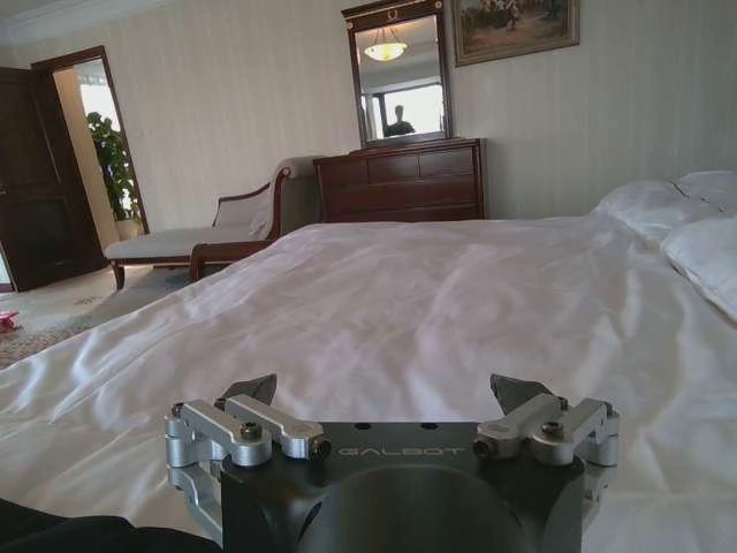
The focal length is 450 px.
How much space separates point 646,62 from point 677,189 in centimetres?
217.5

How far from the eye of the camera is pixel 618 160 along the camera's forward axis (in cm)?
302.3

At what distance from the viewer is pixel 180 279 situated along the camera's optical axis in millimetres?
3946

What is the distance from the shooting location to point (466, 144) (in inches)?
112.29

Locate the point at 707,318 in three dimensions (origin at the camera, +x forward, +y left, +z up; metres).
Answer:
(0.561, -0.433, -0.047)

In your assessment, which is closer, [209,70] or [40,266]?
[209,70]

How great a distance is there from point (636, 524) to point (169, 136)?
4.537m

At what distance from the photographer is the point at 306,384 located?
0.560 m

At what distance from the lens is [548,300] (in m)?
0.691

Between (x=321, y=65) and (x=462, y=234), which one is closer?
(x=462, y=234)

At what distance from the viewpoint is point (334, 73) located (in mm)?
3465

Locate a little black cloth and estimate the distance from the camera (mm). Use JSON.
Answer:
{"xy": [69, 531], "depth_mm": 325}

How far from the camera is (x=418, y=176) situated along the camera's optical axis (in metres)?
3.007

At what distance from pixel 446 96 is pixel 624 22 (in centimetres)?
116.4

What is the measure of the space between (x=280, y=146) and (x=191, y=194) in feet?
3.456

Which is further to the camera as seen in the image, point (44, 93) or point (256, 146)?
point (44, 93)

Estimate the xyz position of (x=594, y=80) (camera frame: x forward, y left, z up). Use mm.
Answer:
(2934, -1522, 1320)

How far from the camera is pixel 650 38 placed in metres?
2.778
